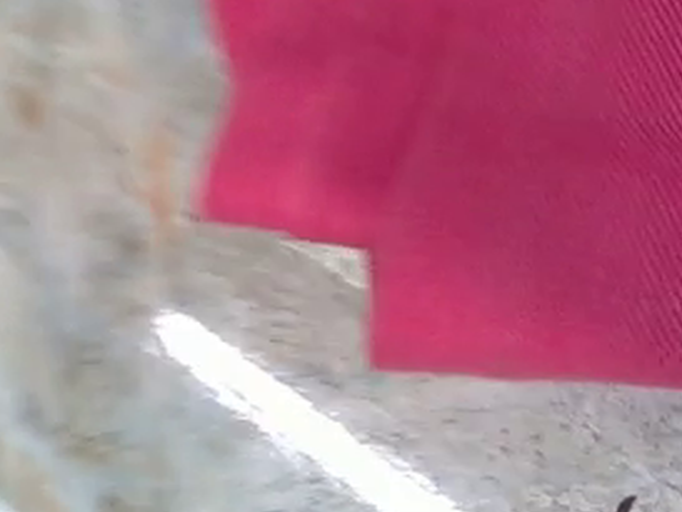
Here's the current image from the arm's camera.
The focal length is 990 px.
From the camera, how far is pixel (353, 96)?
The camera is 8.1 in from pixel (353, 96).
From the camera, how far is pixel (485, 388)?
The camera is 8.0 in from pixel (485, 388).
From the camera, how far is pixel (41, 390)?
The camera is 9.6 in from pixel (41, 390).
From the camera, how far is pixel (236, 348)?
The camera is 8.8 in from pixel (236, 348).
